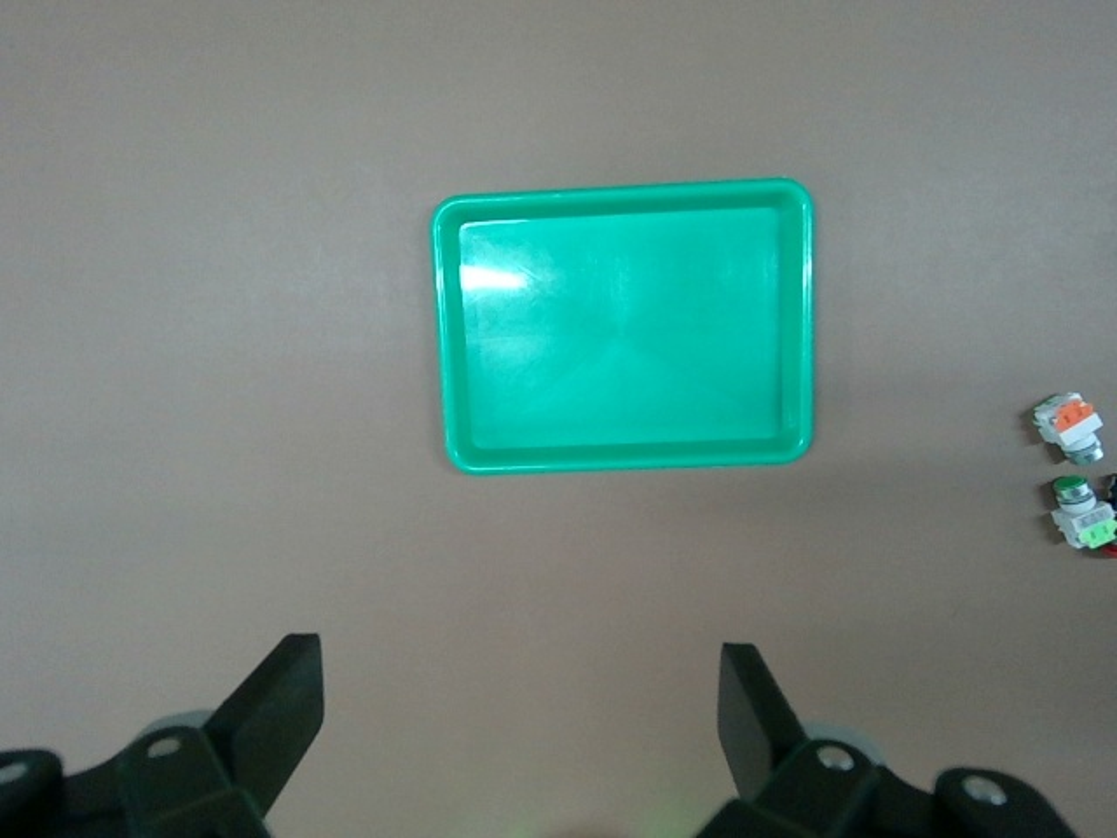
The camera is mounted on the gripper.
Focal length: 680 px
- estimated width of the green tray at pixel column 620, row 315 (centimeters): 33.8
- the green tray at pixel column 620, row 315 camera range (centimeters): 62.8
